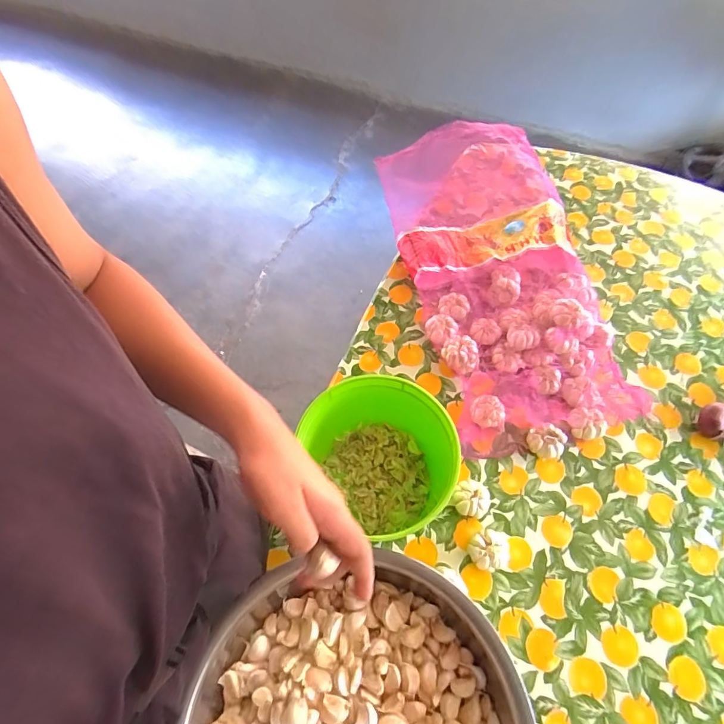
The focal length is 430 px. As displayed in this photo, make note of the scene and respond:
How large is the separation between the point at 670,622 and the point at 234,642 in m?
0.59

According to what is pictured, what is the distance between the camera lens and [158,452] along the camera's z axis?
0.28 m

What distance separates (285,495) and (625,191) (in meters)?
1.07

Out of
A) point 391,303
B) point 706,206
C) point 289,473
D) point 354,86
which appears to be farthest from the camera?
point 354,86

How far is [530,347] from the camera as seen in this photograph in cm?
74.9

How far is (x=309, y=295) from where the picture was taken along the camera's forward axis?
1.75 m

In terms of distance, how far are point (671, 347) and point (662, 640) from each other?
1.636ft

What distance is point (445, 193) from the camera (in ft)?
3.37

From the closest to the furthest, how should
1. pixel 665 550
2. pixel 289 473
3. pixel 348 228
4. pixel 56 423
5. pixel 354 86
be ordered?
pixel 56 423 → pixel 289 473 → pixel 665 550 → pixel 348 228 → pixel 354 86

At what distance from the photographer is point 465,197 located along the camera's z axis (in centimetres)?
101.5

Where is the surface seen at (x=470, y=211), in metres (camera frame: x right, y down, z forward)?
(0.253, -0.352, 1.013)

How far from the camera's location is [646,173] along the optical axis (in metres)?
1.03

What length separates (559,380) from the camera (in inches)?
29.06

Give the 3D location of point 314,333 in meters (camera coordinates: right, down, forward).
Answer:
(-0.179, -0.109, 1.639)

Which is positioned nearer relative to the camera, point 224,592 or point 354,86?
point 224,592

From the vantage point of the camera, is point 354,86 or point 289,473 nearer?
point 289,473

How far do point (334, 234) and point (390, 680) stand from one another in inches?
64.89

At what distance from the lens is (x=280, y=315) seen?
1696 millimetres

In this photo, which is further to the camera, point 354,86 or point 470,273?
point 354,86

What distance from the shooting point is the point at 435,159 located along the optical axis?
110.6 centimetres

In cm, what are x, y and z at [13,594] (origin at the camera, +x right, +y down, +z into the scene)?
(-15.4, 10.3, 19.2)

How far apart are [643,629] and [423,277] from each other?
2.176 ft

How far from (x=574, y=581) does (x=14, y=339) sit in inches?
27.87
